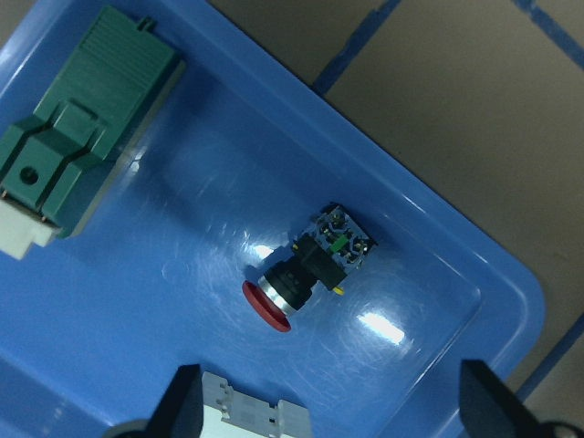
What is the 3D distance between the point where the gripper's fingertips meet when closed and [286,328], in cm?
8.2

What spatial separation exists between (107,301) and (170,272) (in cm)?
4.2

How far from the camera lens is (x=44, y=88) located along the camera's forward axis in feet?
0.754

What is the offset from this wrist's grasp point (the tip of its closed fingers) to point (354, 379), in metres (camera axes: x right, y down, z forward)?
(0.027, 0.047, 0.119)

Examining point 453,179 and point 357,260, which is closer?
point 357,260

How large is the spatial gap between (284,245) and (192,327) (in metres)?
0.078

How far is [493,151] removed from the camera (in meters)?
0.267

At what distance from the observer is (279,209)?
261 millimetres

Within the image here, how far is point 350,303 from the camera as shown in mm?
273

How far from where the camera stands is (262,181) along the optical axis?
257 millimetres

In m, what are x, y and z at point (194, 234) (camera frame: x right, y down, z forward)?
(-0.061, 0.008, 0.259)

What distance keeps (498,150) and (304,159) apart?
123 millimetres

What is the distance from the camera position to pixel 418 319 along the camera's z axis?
0.908 feet

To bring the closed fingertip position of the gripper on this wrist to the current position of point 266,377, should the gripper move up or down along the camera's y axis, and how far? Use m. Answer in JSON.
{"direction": "down", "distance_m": 0.044}

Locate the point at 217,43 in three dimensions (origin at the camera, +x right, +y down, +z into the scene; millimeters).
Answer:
(-40, -92, 220)

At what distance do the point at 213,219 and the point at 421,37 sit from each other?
0.167 meters

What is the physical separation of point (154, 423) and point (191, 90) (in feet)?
0.618

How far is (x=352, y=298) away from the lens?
272mm

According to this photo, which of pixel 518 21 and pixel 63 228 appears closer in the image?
pixel 63 228

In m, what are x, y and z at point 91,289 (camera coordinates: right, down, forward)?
(-0.124, 0.042, 0.259)

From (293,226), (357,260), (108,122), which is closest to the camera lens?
(108,122)

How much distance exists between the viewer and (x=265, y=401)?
0.896ft

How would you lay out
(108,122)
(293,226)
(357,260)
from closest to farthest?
(108,122) → (357,260) → (293,226)

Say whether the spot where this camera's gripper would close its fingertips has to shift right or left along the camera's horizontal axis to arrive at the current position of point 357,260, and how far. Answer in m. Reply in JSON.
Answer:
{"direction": "right", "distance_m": 0.023}

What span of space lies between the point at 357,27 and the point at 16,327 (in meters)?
0.274

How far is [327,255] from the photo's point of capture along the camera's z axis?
0.779ft
